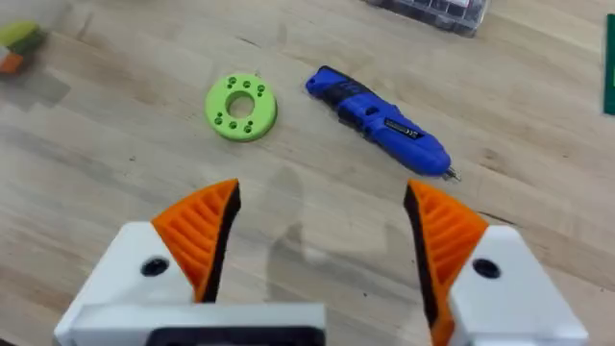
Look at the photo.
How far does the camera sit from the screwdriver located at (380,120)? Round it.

43cm

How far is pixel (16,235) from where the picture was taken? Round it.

43cm

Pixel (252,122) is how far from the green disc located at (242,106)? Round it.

3cm

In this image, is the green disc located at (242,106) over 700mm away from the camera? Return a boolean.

false

